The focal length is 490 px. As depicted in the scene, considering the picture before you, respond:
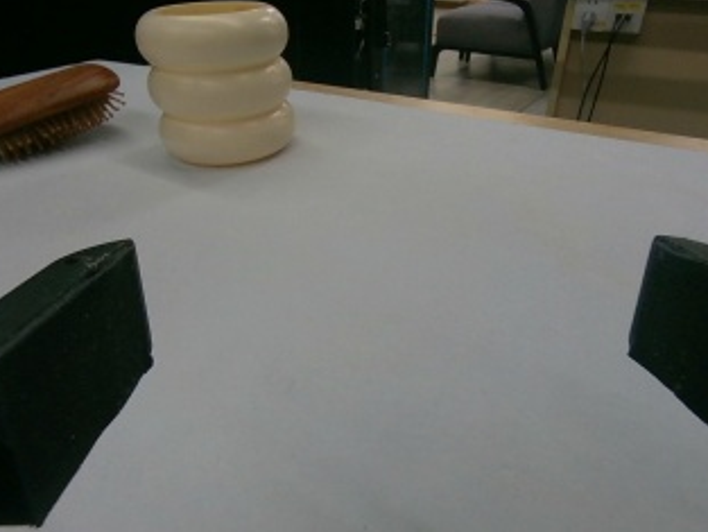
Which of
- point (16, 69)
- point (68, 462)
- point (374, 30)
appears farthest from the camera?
point (374, 30)

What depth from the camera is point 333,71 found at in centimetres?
163.4

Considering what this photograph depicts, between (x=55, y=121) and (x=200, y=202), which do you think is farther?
(x=55, y=121)

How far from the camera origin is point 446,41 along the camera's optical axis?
11.028 feet

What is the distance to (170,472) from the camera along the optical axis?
5.99 inches

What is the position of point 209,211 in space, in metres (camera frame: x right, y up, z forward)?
(-0.088, 0.033, 0.300)

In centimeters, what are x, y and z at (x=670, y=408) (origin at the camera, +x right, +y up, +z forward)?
(10.8, -4.9, 16.6)

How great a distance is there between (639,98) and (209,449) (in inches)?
60.99

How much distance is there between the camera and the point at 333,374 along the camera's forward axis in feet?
0.606

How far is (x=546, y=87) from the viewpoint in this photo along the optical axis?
3.289 metres

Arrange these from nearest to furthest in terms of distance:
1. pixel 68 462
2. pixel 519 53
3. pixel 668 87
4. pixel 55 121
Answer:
pixel 68 462 → pixel 55 121 → pixel 668 87 → pixel 519 53

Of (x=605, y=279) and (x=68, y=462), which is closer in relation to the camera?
(x=68, y=462)

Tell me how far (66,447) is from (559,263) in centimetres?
22.6

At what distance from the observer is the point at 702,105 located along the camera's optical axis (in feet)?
4.164

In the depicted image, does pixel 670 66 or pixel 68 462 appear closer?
pixel 68 462

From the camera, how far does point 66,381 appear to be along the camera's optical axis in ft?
0.220

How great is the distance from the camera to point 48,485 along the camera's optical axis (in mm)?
64

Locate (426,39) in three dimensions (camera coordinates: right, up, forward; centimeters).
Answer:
(31.3, 97.8, 211.3)

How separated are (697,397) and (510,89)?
352.3 cm

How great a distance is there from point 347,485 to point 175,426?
63 millimetres

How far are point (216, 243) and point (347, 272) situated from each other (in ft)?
0.258

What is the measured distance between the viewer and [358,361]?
0.624 feet

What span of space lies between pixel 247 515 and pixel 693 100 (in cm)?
154.9
